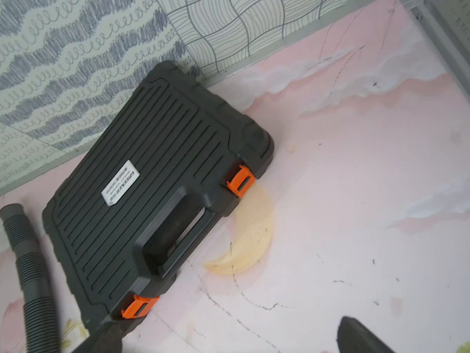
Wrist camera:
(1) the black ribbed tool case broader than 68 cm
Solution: no
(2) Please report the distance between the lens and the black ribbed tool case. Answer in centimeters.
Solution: ~35.0 cm
